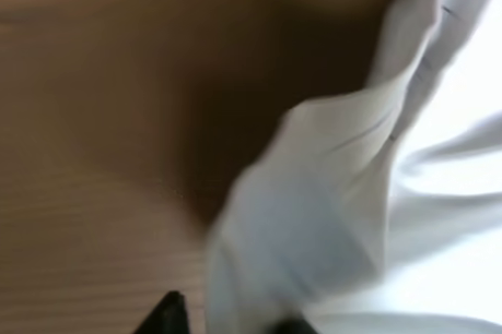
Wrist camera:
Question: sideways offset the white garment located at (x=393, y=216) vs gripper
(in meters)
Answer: That's 0.071 meters right.

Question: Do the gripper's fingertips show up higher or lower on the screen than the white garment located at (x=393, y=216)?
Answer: The gripper's fingertips are lower in the photo.

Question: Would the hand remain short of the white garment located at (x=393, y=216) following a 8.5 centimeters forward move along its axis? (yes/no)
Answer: No

